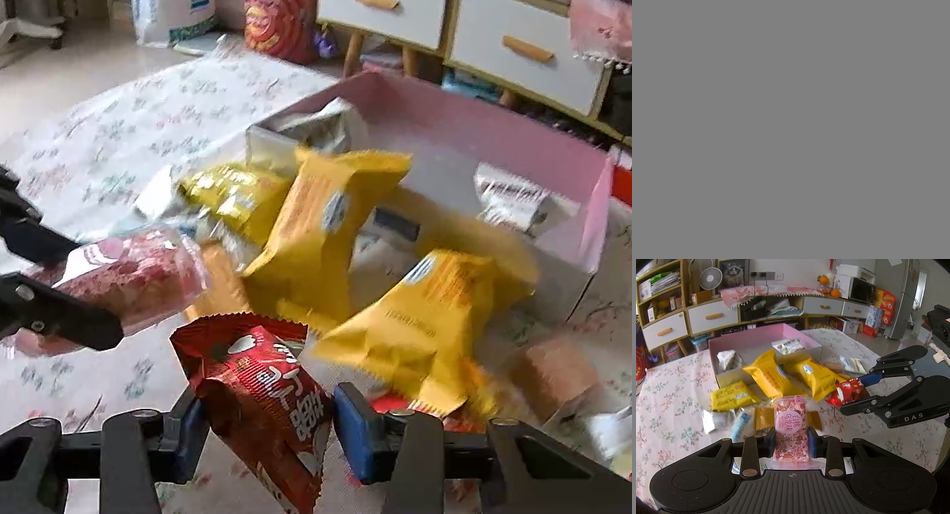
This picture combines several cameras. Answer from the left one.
Compare the depth of the red crinkled snack packet @ (260, 389) and the spot at (84, 382). Which is farther? Answer in a sentence.
From the camera's viewpoint, the farther of the red crinkled snack packet @ (260, 389) and the spot at (84, 382) is the spot at (84, 382).

From this vantage point, how far off is the spot at (301, 455) (inches)? Roughly is fine. Answer in a sentence.
The distance from the camera to the spot at (301, 455) is 5 inches.

Distance from camera: which is greater, the brown packet @ (551, 370) or the spot at (164, 135)? Answer in a sentence.
From the camera's viewpoint, the farther of the brown packet @ (551, 370) and the spot at (164, 135) is the spot at (164, 135).

Determine the distance from the red crinkled snack packet @ (260, 389) to the brown packet @ (551, 370). Measure in inches. Roughly is fine. Answer in a sentence.
Going straight from the red crinkled snack packet @ (260, 389) to the brown packet @ (551, 370) covers 7 inches.

Depth estimate for the spot at (135, 375), please. Measure in inches. Roughly is fine. Answer in a sentence.
From the lens, the spot at (135, 375) is about 9 inches away.

Less than 20 inches between the lens and the spot at (488, 33)?
Nope

Give an estimate of the distance between the spot at (427, 429) and the spot at (221, 354). Measure in inches. Roughly is fine. Answer in a sentence.
Going straight from the spot at (427, 429) to the spot at (221, 354) covers 3 inches.

